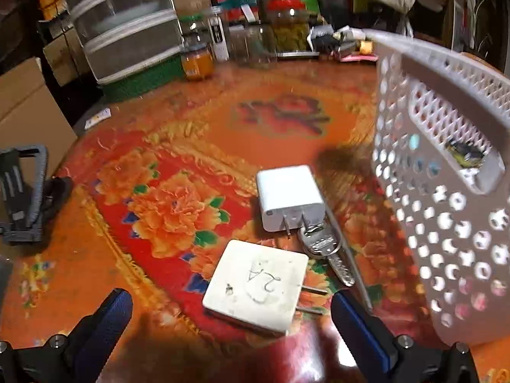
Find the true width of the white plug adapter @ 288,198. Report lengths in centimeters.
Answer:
4.3 centimeters.
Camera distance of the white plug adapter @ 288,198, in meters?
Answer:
0.153 meters.
